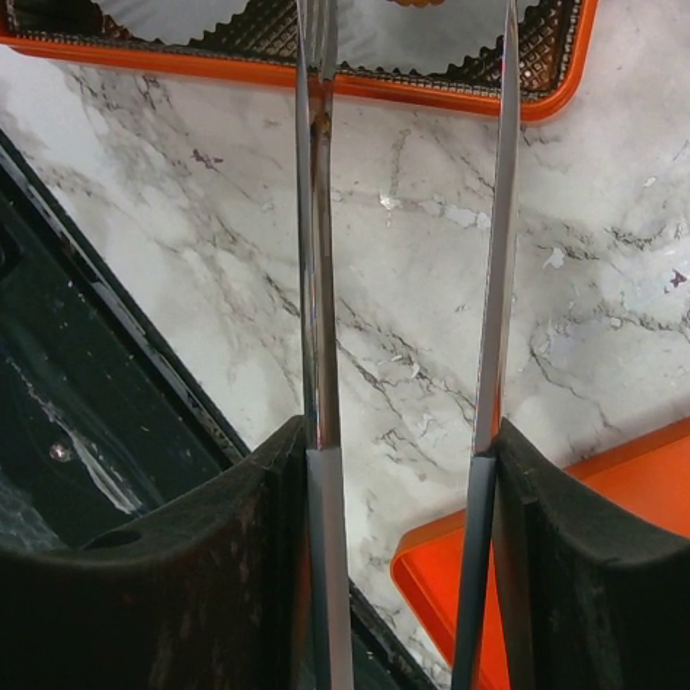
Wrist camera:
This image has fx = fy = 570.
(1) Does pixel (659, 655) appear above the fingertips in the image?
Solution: No
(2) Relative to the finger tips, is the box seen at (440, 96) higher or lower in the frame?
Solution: Higher
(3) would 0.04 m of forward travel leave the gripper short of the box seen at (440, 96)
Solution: Yes
